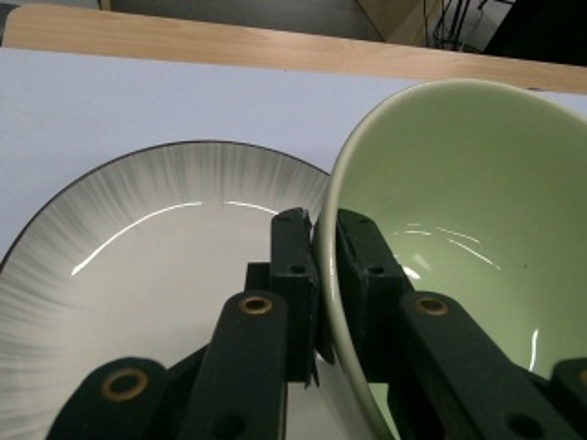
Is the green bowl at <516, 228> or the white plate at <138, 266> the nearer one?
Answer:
the green bowl
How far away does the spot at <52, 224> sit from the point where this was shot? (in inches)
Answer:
6.3 inches
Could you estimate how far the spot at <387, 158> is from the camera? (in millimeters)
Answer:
116 millimeters
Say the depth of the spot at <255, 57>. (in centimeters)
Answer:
35.6 centimeters
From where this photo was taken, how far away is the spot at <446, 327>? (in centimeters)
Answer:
6.4 centimeters
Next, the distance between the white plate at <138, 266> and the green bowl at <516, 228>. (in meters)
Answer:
0.156 meters
